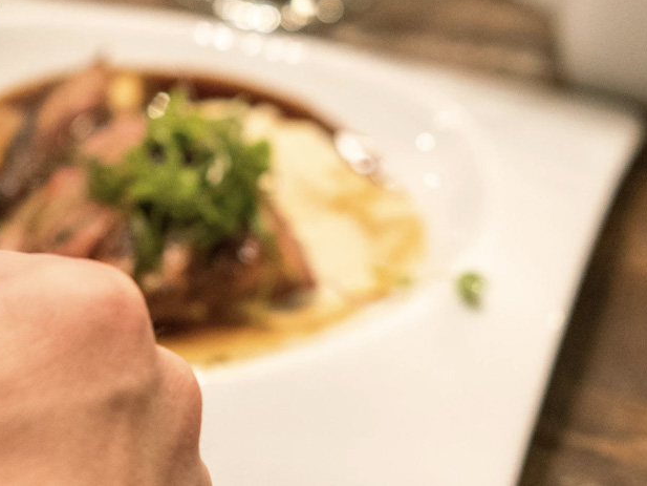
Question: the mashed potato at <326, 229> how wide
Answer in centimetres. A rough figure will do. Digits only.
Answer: 7

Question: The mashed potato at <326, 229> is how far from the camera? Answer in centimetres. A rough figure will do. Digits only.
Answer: 55

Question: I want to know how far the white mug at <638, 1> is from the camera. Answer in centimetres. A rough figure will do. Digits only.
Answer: 55

